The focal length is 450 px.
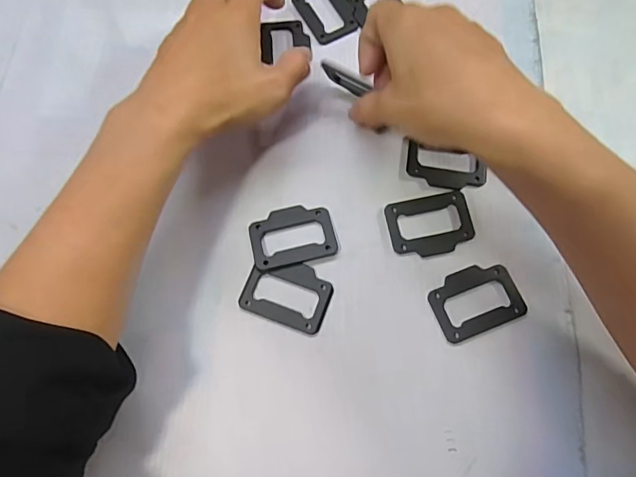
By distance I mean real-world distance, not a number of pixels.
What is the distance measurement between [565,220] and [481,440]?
0.417 feet

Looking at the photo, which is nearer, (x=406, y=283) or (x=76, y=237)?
(x=76, y=237)

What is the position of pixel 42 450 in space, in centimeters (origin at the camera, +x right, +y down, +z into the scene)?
(-10.7, 8.3, 17.6)

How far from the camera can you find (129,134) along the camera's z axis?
216 millimetres

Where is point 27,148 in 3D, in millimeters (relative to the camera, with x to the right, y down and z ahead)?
(-202, -63, 313)

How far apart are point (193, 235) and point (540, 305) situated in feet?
0.71

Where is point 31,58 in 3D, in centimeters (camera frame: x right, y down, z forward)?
(-21.5, -13.5, 33.6)

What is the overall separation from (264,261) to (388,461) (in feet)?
0.43

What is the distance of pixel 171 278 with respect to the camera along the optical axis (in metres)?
0.28

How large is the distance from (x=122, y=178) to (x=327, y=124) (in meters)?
0.15

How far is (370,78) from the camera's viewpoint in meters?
0.27

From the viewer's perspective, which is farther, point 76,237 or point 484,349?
point 484,349

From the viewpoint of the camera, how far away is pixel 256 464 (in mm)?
245

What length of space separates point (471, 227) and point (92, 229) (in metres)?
0.21

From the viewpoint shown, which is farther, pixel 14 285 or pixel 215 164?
pixel 215 164

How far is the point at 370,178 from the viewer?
290 mm

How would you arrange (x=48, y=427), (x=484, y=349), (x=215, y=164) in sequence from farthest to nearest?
(x=215, y=164) → (x=484, y=349) → (x=48, y=427)

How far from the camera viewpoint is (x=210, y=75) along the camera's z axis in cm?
23.3

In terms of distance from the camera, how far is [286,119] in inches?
12.21

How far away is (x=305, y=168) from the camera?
0.30m

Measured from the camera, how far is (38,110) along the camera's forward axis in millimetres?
321

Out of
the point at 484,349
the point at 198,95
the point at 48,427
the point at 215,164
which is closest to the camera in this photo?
the point at 48,427

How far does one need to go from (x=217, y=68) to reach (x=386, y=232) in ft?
0.45
